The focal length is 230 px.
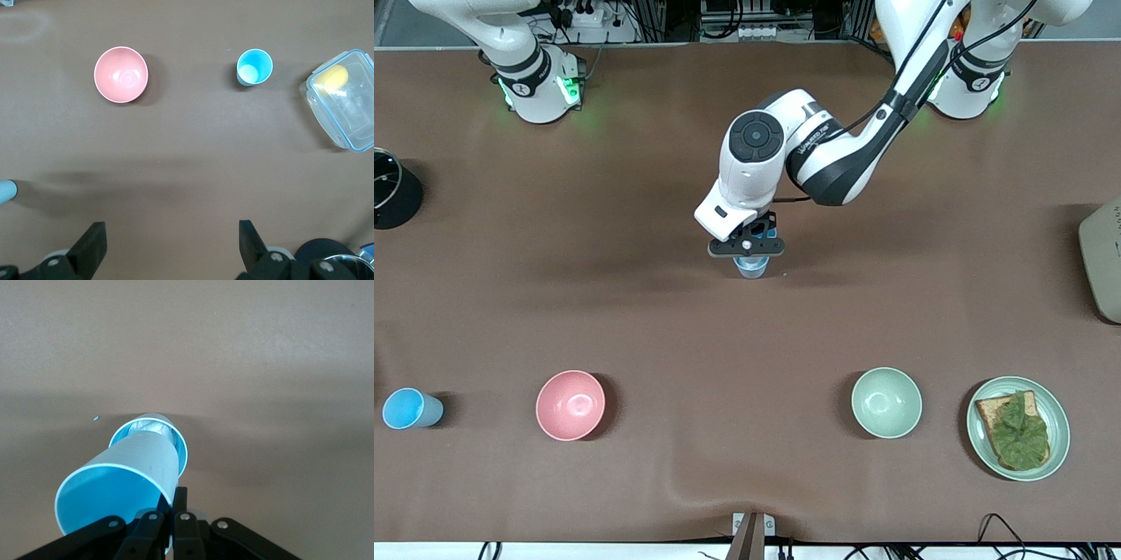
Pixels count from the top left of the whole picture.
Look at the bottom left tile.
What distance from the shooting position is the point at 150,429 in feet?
0.869

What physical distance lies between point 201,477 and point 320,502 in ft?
0.637

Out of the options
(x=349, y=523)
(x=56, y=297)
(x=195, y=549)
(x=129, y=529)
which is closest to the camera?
(x=195, y=549)

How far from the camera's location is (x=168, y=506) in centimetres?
13.3

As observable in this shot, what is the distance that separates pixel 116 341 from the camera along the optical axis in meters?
0.267

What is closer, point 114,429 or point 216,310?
point 216,310

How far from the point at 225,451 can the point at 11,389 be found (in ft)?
0.912

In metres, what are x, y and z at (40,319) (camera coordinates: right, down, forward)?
(-0.168, -0.117, 0.255)

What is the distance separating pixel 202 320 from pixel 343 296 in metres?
0.180

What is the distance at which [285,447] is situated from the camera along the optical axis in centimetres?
31.9

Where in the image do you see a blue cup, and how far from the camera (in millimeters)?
(120,484), 194 millimeters

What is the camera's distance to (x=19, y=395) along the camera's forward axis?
27.1cm

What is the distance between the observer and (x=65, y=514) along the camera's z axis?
0.140m

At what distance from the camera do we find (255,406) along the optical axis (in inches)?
11.88

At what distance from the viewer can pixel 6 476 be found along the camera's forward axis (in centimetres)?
29.2

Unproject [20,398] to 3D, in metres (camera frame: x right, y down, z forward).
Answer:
(-0.203, -0.029, 0.272)

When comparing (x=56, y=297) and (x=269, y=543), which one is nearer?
(x=269, y=543)

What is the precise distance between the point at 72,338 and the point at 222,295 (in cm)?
18.4
